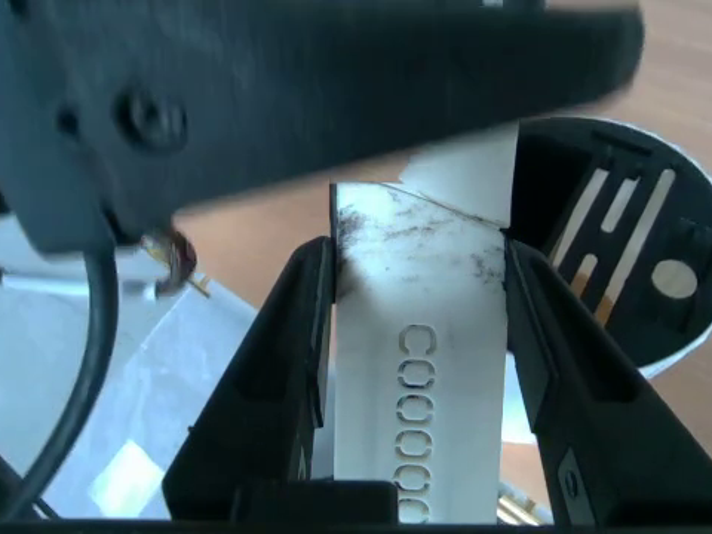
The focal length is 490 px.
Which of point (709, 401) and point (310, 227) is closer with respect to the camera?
point (709, 401)

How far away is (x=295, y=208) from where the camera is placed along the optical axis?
1.803ft

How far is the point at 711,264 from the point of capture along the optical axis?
0.223 metres

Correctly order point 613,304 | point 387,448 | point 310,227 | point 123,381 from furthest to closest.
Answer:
point 123,381
point 310,227
point 613,304
point 387,448

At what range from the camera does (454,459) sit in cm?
12.9

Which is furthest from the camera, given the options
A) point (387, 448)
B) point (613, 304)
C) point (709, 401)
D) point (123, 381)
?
point (123, 381)

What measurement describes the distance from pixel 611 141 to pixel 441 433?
213mm

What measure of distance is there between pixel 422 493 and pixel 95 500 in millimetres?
1554

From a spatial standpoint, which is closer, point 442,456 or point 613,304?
point 442,456

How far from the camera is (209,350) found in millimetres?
1428

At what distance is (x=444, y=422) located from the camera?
4.98 inches

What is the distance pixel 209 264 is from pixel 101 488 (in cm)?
117.9

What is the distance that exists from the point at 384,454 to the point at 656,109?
0.550 m

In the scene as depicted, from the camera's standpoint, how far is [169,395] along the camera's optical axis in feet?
4.649

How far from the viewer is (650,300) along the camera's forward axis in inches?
8.83

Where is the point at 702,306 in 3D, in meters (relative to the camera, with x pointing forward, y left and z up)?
(0.217, -0.163, -0.019)

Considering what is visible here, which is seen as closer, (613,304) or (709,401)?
(613,304)

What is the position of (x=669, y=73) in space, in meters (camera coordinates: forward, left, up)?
(0.533, -0.362, 0.224)

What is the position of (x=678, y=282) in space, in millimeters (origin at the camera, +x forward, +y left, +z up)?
(224, -156, -8)

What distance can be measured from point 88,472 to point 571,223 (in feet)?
5.151

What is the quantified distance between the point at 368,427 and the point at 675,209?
20.9cm

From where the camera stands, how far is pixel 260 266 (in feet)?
1.711

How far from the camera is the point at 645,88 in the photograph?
52.7 centimetres
